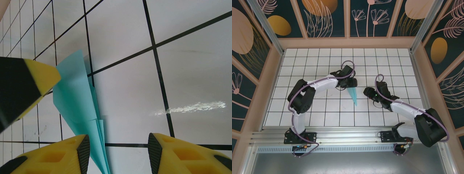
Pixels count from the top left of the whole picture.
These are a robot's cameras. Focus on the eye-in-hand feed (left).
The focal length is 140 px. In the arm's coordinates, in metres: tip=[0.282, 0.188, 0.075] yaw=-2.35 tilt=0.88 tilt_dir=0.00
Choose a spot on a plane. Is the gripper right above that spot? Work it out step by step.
Plane: pixel (74, 105)
Where the gripper would land: (161, 128)
Offset right in the picture ≈ -0.124 m
Offset up in the picture ≈ 0.025 m
Picture right, in the arm's axes = (cos(yaw), sin(yaw)) = (cos(-2.35), sin(-2.35)) = (-0.703, -0.711)
Picture up, in the arm's axes = (-sin(yaw), cos(yaw)) = (0.711, -0.703)
Move = offset right × picture right + offset up × picture up = -0.124 × (-0.703, -0.711) + 0.025 × (0.711, -0.703) = (0.105, 0.071) m
New position = tip + move = (0.282, 0.188) + (0.105, 0.071) = (0.387, 0.259) m
Distance to move = √(0.105² + 0.071²) = 0.127 m
Lined up (within 0.02 m)? 0.127 ≥ 0.02, so no
